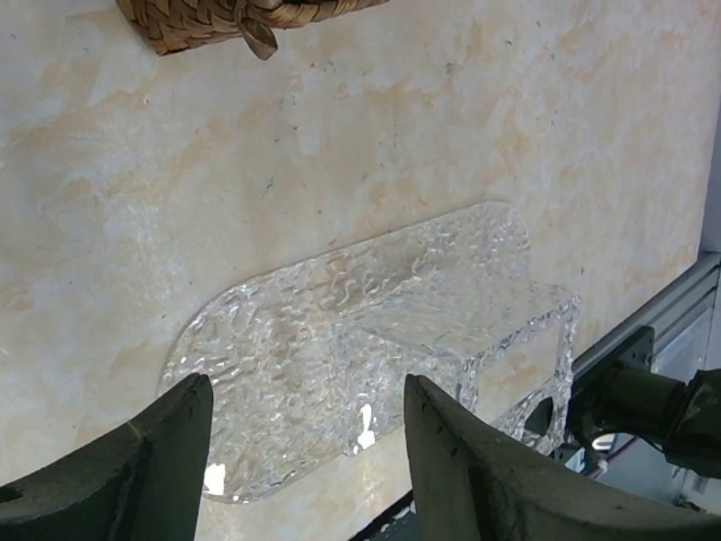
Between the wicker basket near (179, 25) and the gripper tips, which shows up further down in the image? The gripper tips are further down in the image.
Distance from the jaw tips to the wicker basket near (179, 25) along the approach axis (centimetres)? Estimated 11.2 centimetres.
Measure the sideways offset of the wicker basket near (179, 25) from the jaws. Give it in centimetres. 4.2 centimetres to the left, roughly.
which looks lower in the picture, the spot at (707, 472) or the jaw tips In the picture, the spot at (707, 472) appears lower than the jaw tips.
